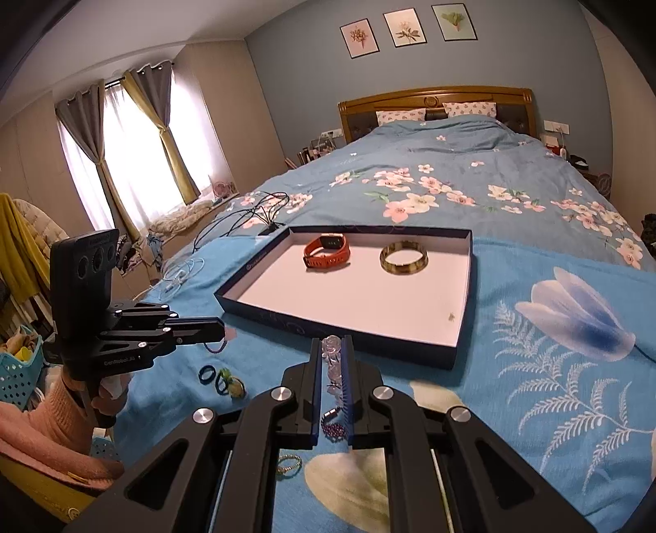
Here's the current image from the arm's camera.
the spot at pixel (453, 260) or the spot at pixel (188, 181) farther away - The spot at pixel (188, 181).
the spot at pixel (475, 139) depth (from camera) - 118.5 cm.
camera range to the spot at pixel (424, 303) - 24.7 cm.
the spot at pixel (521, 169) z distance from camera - 73.1 cm.
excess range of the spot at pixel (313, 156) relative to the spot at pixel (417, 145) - 121.5 cm.
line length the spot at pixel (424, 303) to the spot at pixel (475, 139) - 154.7 cm.
